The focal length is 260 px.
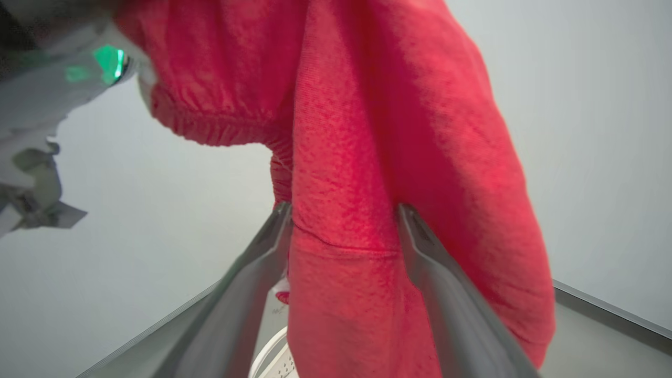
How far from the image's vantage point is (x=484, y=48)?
0.450m

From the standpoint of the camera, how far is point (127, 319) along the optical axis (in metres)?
0.459

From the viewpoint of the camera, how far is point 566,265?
51.0 cm

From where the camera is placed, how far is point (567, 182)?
0.454 m

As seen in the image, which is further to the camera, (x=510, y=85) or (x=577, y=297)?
(x=577, y=297)

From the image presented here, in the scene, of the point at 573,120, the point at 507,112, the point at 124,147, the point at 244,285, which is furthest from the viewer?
the point at 507,112

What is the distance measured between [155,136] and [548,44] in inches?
25.21

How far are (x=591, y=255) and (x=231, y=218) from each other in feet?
2.390

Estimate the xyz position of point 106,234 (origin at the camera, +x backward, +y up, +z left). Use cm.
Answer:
(-38.9, -7.4, 36.3)

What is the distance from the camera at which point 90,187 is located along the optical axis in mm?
353

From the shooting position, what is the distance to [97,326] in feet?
1.385

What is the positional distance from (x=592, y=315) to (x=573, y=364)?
14.6 cm

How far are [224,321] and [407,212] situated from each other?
7.2 centimetres

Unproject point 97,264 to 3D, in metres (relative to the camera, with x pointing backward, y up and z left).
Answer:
(-0.393, -0.124, 0.383)

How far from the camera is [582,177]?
436mm

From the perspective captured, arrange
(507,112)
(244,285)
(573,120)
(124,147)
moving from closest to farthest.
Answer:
(244,285), (124,147), (573,120), (507,112)

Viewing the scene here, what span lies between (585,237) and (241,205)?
27.11 inches

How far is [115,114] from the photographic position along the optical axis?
34.8cm

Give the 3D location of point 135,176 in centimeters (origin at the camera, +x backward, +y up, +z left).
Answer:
(-39.2, 1.7, 31.6)

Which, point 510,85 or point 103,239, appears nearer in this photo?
point 103,239

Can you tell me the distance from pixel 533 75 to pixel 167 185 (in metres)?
0.652

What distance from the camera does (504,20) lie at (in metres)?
0.414

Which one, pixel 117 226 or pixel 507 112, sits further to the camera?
pixel 507 112
